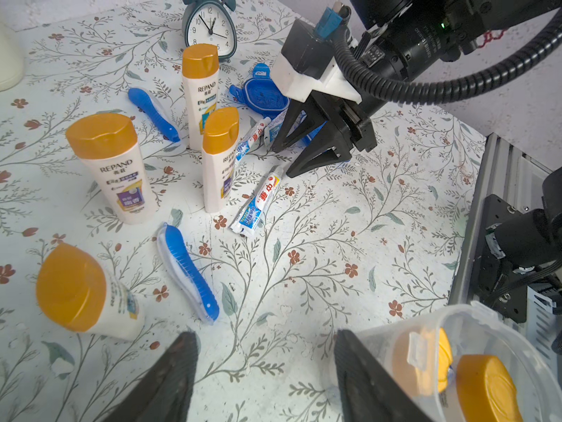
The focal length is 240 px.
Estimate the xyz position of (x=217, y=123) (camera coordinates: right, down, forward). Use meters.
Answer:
(-0.053, -0.067, 0.190)

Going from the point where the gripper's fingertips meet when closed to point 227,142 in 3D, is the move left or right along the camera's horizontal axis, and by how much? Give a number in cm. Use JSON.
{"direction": "left", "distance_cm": 4.2}

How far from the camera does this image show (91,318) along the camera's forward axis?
0.391 feet

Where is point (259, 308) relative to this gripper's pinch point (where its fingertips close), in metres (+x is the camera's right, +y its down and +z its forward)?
(-0.019, 0.043, 0.145)

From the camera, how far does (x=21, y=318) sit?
0.618 feet

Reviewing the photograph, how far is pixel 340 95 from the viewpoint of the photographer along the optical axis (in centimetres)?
21.4

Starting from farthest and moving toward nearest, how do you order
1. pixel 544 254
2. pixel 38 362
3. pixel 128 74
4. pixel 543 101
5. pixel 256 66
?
pixel 543 101 → pixel 256 66 → pixel 128 74 → pixel 544 254 → pixel 38 362

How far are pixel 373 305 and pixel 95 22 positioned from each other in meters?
0.589

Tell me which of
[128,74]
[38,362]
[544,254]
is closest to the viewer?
[38,362]

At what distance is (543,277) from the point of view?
32.4 centimetres

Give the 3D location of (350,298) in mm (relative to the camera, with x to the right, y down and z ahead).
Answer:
(77, 93, 269)

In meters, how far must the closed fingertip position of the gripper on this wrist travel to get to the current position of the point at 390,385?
0.046

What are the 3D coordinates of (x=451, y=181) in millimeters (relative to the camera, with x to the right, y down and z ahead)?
(294, -47, 419)

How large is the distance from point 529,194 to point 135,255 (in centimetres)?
65.0

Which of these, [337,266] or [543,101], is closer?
[337,266]

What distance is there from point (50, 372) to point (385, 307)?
0.314 metres

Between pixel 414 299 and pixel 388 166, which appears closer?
pixel 414 299

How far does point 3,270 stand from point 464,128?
0.744m

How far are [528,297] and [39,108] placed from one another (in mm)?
687

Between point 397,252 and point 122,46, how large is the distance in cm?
51.2

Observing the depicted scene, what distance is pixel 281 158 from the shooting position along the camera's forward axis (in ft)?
1.125

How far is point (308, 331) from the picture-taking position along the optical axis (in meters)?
0.241

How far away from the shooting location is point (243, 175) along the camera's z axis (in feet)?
1.023

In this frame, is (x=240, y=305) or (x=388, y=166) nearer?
(x=240, y=305)

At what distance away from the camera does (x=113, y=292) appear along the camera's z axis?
0.141 meters

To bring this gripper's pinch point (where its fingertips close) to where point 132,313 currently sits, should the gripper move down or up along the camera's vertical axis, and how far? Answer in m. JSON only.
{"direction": "down", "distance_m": 0.022}

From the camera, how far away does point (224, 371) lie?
8.0 centimetres
